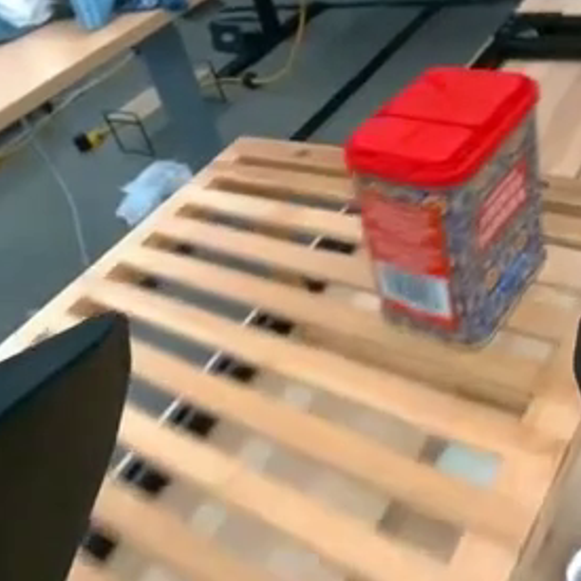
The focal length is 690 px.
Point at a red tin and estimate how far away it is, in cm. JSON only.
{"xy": [451, 205], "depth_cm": 21.5}
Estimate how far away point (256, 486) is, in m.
0.231
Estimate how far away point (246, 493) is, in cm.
23.0
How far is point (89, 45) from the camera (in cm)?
109.8
